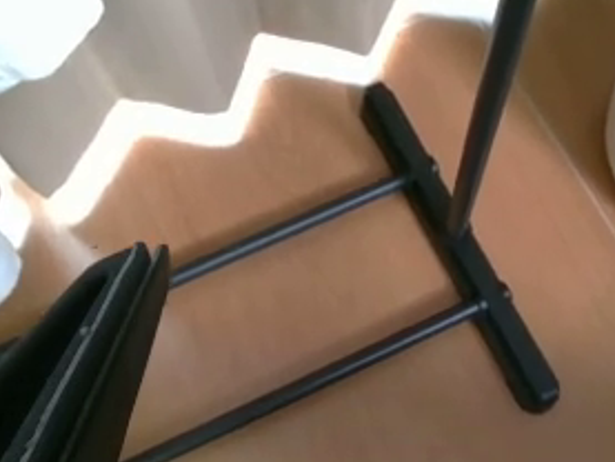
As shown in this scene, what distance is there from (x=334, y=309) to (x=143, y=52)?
0.31 meters

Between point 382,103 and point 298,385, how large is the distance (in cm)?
33.0

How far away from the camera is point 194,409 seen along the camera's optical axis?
2.404 feet

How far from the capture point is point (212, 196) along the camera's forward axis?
83.2cm

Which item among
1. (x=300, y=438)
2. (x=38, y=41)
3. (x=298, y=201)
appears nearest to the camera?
(x=38, y=41)

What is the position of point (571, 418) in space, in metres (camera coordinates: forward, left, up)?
(0.693, -0.264, -0.187)

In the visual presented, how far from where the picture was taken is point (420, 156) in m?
0.80

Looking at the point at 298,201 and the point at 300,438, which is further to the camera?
the point at 298,201

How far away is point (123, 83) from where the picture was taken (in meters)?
0.80

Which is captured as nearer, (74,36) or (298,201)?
(74,36)

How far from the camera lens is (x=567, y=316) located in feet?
2.42

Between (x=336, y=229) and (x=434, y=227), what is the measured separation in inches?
4.19

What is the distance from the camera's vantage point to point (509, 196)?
2.635ft

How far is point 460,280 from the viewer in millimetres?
748

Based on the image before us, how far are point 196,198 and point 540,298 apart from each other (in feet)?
1.28

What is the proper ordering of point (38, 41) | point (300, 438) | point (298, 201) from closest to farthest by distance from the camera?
point (38, 41) → point (300, 438) → point (298, 201)

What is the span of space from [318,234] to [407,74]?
0.23m

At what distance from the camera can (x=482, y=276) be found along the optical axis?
2.408 ft

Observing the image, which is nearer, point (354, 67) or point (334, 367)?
point (334, 367)

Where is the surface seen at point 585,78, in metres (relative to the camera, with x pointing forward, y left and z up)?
(0.863, -0.334, 0.183)

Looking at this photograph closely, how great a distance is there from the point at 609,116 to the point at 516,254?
7.45 inches

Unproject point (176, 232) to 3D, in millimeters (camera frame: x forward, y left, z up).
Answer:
(814, 140, -2)

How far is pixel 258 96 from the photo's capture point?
0.88 meters
